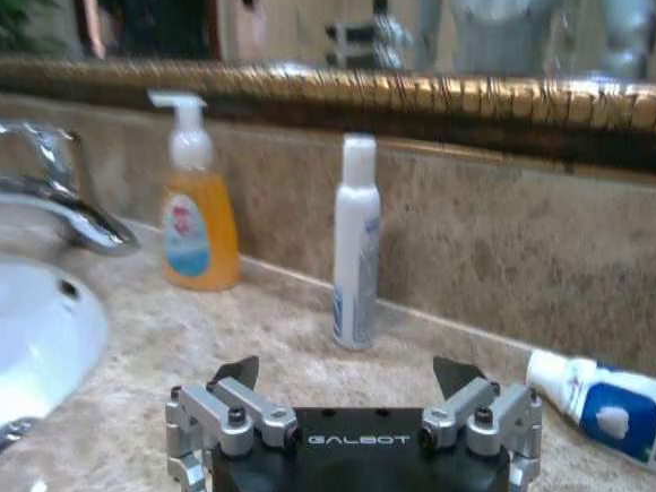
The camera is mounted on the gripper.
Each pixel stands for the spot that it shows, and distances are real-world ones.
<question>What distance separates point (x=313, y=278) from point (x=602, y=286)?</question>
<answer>27.7 cm.</answer>
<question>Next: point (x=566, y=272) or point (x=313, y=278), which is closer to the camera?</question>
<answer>Point (x=566, y=272).</answer>
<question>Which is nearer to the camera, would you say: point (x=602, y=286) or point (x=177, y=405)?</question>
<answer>Point (x=177, y=405).</answer>
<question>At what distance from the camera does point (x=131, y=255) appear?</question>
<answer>48.0 cm.</answer>
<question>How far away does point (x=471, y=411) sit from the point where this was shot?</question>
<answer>13.8 cm.</answer>
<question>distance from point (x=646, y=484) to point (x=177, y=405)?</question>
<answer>28.4 cm.</answer>
